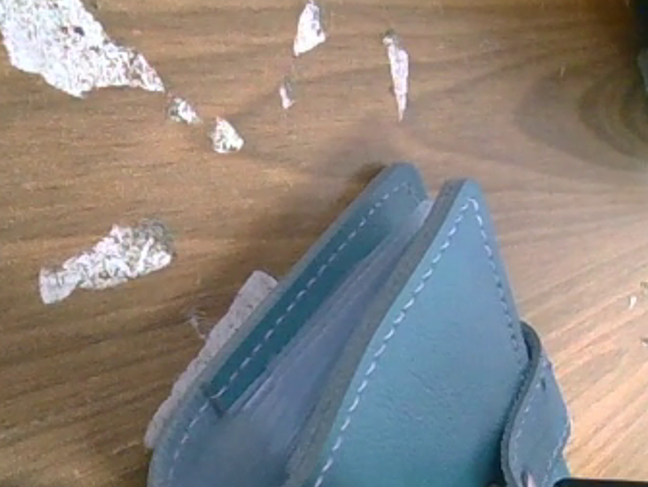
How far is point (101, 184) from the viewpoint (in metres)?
0.09

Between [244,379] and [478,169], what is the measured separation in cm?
8.2

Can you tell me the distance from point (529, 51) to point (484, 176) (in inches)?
1.38

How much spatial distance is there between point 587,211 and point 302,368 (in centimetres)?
13.3

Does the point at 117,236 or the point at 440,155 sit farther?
the point at 440,155

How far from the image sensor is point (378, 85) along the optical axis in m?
0.13

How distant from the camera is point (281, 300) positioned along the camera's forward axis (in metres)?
0.11

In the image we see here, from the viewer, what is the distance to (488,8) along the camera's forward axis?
164 mm

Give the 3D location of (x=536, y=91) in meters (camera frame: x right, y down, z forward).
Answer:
(0.049, -0.034, 0.183)

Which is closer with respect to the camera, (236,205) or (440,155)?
(236,205)

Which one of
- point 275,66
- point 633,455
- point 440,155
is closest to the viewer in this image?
point 275,66

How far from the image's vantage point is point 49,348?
85 millimetres

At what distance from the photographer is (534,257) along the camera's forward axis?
185 millimetres

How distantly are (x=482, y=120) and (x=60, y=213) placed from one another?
0.10m

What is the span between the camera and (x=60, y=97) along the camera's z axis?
0.09 meters

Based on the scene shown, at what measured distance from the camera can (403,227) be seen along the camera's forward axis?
12.3 cm

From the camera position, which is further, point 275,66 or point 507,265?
point 507,265

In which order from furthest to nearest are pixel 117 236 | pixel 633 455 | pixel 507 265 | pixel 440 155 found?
pixel 633 455
pixel 507 265
pixel 440 155
pixel 117 236

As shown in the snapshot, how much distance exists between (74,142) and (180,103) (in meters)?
0.02

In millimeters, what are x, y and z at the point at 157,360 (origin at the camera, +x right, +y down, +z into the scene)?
(-22, 15, 97)

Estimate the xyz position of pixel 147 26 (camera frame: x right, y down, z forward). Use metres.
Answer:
(-0.022, -0.027, 0.096)

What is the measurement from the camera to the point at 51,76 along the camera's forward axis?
8.6cm

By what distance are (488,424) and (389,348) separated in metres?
0.04
